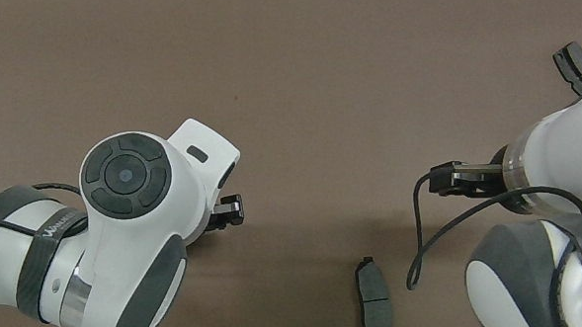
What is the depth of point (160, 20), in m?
0.920
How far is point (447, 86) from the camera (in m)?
0.905
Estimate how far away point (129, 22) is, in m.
0.922
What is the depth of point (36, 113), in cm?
89.6
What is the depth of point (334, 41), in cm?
92.0
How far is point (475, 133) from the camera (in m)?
0.897
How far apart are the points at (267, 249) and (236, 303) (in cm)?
8.2
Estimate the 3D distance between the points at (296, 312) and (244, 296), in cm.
7.0
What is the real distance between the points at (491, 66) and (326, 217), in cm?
30.6
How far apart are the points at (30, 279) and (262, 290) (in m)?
0.379
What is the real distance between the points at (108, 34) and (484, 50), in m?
0.513
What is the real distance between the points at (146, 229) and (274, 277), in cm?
37.2
